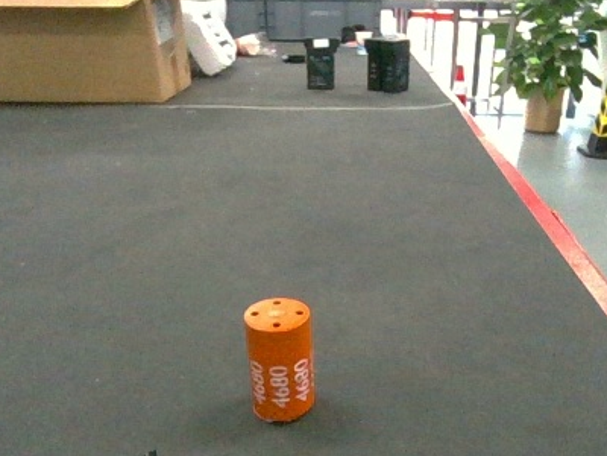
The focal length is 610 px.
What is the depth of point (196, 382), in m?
0.467
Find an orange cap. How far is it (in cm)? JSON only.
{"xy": [276, 321], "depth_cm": 39.8}
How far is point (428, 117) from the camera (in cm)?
133.5
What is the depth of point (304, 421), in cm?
42.6
